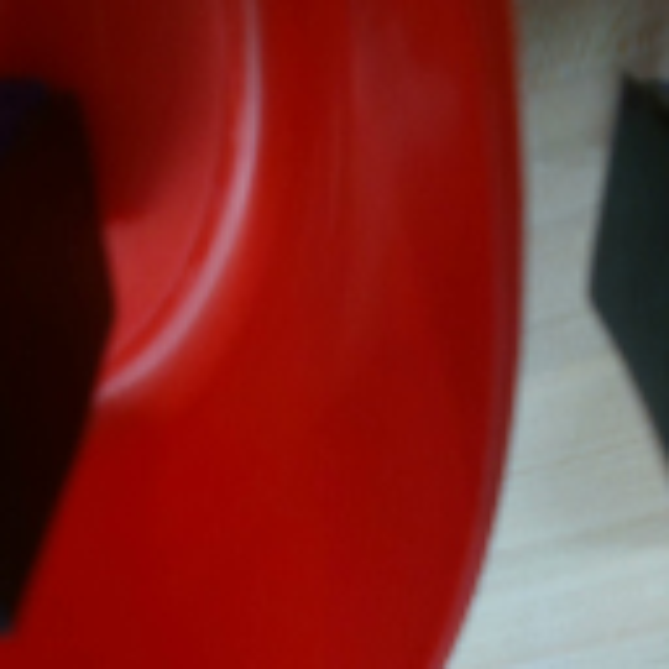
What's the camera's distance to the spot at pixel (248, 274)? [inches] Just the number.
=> 2.9
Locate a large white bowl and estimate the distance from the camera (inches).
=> not visible
